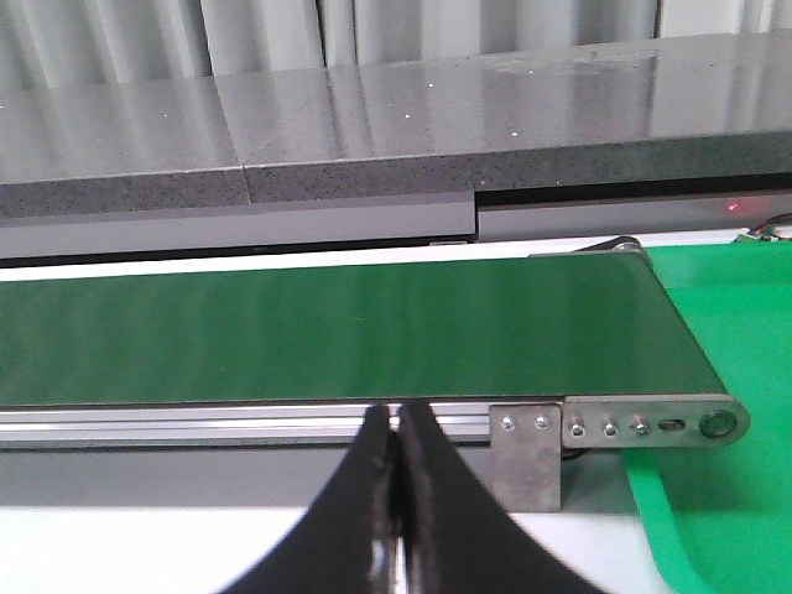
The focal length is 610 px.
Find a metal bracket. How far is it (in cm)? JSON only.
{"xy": [526, 451], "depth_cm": 30.0}
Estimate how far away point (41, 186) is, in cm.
61.3
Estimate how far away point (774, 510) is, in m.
0.302
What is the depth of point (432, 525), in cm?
7.4
